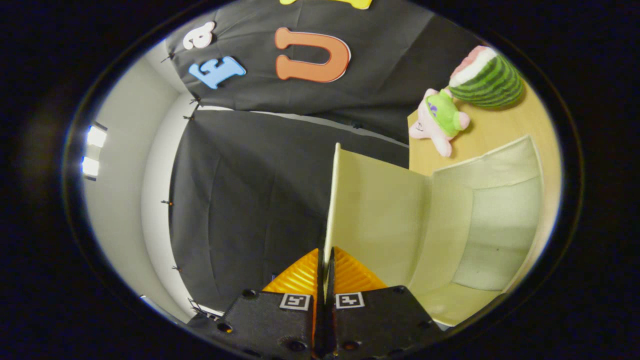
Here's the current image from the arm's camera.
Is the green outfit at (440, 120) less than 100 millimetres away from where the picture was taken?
No.
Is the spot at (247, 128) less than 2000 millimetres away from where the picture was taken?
Yes.
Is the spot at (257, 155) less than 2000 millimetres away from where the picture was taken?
Yes.
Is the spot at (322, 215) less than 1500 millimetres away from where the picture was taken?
Yes.
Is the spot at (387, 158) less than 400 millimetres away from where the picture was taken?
No.
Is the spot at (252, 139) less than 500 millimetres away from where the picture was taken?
No.
